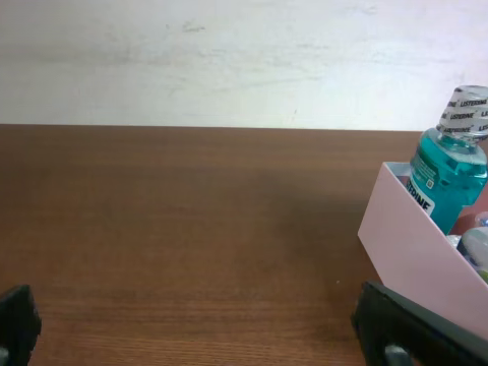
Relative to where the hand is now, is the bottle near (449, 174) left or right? right
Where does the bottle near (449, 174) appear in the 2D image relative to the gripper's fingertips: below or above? above
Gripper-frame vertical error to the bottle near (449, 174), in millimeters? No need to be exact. down by 26
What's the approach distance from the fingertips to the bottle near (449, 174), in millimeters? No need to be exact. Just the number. 147
